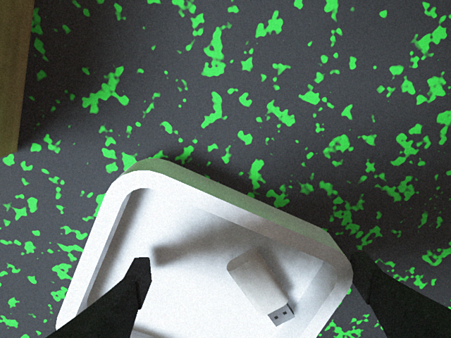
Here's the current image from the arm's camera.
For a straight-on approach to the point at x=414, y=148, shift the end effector 8 centimeters right and 6 centimeters up.
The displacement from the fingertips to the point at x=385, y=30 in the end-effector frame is 6 centimeters right, 11 centimeters up and 1 centimeter forward.
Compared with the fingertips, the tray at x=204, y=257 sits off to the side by 2 centimeters left.
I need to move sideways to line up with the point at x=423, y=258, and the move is 10 centimeters right.
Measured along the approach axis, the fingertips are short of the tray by 1 centimeter.
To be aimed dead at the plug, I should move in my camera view down.
